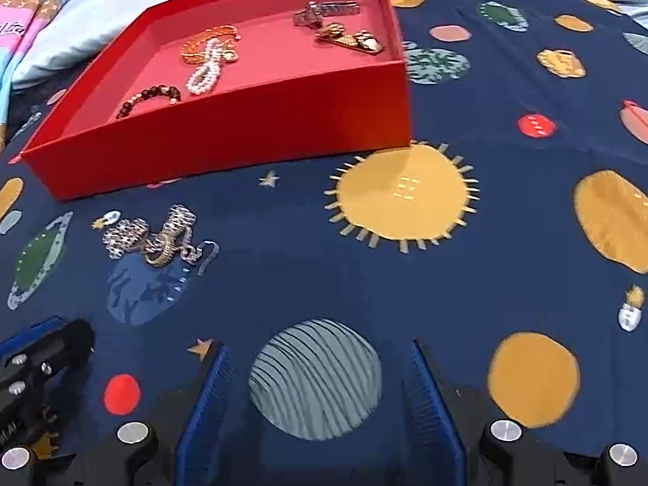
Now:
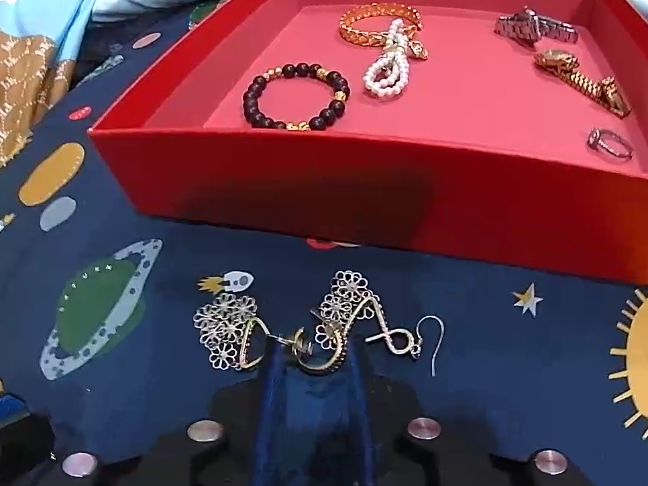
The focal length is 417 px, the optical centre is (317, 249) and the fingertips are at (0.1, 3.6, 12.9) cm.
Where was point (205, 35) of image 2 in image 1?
[88, 80]
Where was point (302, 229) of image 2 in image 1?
[144, 179]
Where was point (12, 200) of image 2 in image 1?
out of view
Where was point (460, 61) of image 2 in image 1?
[263, 54]
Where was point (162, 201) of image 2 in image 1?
[68, 187]
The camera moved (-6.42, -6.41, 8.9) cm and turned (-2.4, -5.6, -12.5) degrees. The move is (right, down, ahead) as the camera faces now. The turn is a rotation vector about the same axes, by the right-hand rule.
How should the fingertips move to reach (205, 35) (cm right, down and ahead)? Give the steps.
Same point in image 1: (88, 80)
Lens distortion: too large to triangulate
Estimated depth ≈ 19.7 cm
Right of the camera ≈ -6.0 cm
Down from the camera ≈ -11.5 cm
From the fingertips = (right, down, depth) - fingertips = (-6.0, -11.5, 19.7) - (0.1, 3.6, 12.9) = (-6.1, -15.1, 6.8) cm
Between the fingers? no
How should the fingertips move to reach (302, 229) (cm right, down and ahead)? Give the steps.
Same point in image 1: (144, 179)
Lens distortion: too large to triangulate
Estimated depth ≈ 15.1 cm
Right of the camera = (x - centre x) · depth / focal length = (302 - 317) · 15.1 / 417 = -0.5 cm
Down from the camera = (y - centre y) · depth / focal length = (229 - 249) · 15.1 / 417 = -0.7 cm
From the fingertips = (right, down, depth) - fingertips = (-0.5, -0.7, 15.1) - (0.1, 3.6, 12.9) = (-0.6, -4.3, 2.2) cm
Between the fingers? no
